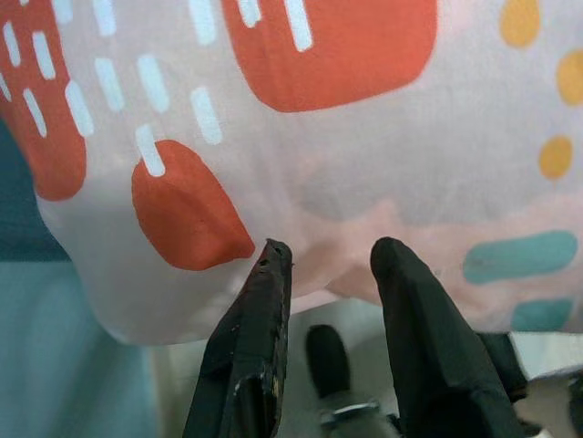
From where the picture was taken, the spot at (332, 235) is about 0.136 meters away.
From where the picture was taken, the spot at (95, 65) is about 0.116 meters away.
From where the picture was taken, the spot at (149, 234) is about 0.136 meters away.
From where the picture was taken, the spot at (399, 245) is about 0.098 meters away.
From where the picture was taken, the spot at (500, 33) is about 0.104 meters away.
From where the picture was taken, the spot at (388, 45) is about 0.105 meters away.
